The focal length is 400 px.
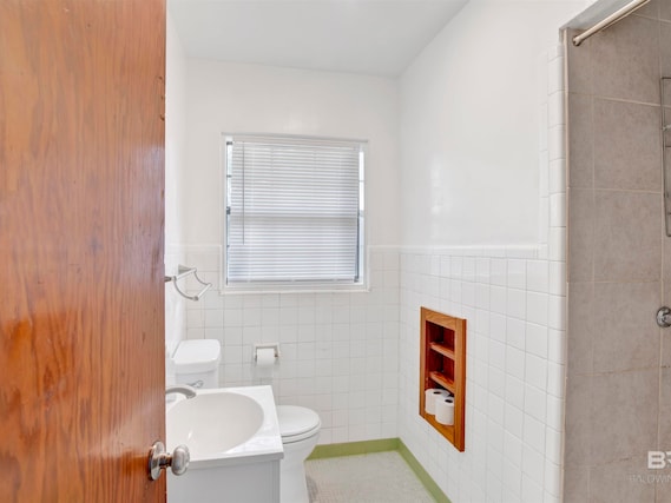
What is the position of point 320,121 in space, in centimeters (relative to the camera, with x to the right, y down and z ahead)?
(-10, -85, 262)

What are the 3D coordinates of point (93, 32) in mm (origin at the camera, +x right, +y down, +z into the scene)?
(-328, -298, 553)

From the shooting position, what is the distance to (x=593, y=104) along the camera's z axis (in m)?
1.32

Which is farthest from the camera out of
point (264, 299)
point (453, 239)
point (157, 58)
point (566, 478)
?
point (264, 299)

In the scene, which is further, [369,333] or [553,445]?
[369,333]

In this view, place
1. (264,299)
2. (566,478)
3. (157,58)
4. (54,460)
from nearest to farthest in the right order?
1. (54,460)
2. (157,58)
3. (566,478)
4. (264,299)

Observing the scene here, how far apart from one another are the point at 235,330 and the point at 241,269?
1.28 ft

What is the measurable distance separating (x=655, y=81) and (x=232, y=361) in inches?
97.2

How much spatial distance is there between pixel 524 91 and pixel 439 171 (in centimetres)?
70

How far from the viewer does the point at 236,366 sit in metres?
2.52

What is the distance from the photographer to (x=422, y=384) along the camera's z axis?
228 centimetres

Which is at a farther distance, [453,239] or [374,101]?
[374,101]

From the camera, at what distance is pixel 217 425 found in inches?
63.2

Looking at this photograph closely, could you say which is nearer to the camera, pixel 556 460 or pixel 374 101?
pixel 556 460

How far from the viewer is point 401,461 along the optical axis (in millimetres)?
2541

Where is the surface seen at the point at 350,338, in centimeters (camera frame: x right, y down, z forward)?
(10, 58, 266)

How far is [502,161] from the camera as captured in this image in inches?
63.4

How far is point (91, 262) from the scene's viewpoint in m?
0.55

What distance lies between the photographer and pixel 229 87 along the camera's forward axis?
2513 millimetres

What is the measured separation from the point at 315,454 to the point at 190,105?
2343mm

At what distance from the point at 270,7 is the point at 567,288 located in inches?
71.7

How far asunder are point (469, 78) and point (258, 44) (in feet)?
3.99

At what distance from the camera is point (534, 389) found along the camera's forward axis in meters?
1.42
